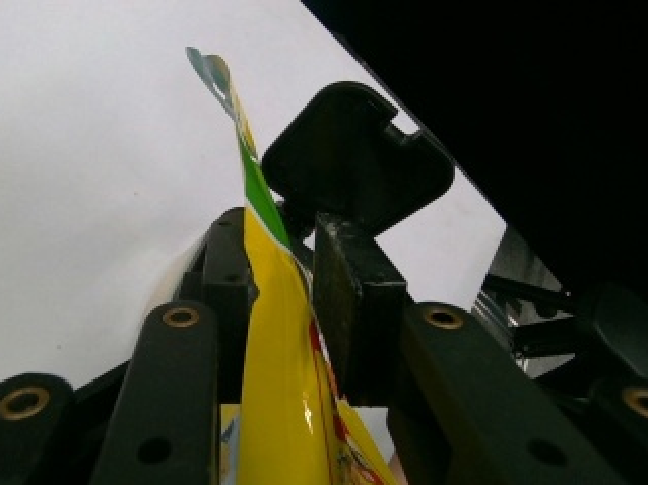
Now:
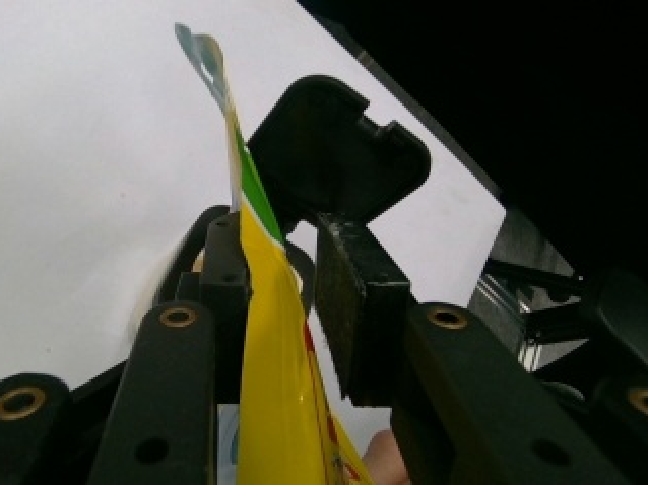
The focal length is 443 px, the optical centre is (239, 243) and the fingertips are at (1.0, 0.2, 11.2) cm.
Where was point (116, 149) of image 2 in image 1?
[131, 147]
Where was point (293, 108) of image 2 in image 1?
[321, 113]
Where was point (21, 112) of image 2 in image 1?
[37, 107]
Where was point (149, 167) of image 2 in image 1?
[163, 167]
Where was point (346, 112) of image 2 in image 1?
[374, 119]
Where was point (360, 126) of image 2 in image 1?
[387, 134]
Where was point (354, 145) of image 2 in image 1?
[378, 152]
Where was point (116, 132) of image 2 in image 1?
[131, 131]
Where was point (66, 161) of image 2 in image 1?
[80, 157]
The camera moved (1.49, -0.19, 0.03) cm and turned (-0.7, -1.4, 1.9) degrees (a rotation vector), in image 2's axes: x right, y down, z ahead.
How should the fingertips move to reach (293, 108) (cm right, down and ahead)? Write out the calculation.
Match in image 1: (321, 113)
Lens distortion: small
Without the rotation = (321, 113) rotated by (0.7, 1.4, -1.9) degrees = (328, 104)
Disparity in x = 328 − 293 = 35 px
Pixels from centre = 328 − 239 = 89 px
Depth = (focal length × move right − pixels from centre × move ahead) / disparity = (443 × 1.49 − 89 × 0.03) / 35 = (660.07 − 2.67) / 35 = 657.4 / 35 = 18.8 cm
Right of the camera = (x − centre x) × depth / focal length = (293 − 239) × 18.8 / 443 = 2.3 cm
Down from the camera = (y − centre y) × depth / focal length = (108 − 243) × 18.8 / 443 = -5.7 cm
From the fingertips = (right, down, depth) − fingertips = (2.3, -5.7, 18.8) − (1.0, 0.2, 11.2) = (1.3, -5.9, 7.6) cm
Between the fingers? no
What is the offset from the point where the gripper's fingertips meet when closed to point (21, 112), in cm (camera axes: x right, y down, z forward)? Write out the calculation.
Match in image 1: (37, 107)
Lens distortion: small
Without the rotation = (37, 107) rotated by (0.7, 1.4, -1.9) degrees = (45, 109)
Disparity in x = 45 − 21 = 24 px
Pixels from centre = 45 − 239 = -194 px
Depth = (focal length × move right − pixels from centre × move ahead) / disparity = (443 × 1.49 − (-194) × 0.03) / 24 = (660.07 − (-5.82)) / 24 = 665.89 / 24 = 27.7 cm
Right of the camera = (x − centre x) × depth / focal length = (21 − 239) × 27.7 / 443 = -13.6 cm
Down from the camera = (y − centre y) × depth / focal length = (112 − 243) × 27.7 / 443 = -8.2 cm
From the fingertips = (right, down, depth) − fingertips = (-13.6, -8.2, 27.7) − (1.0, 0.2, 11.2) = (-14.6, -8.4, 16.5) cm
Between the fingers? no
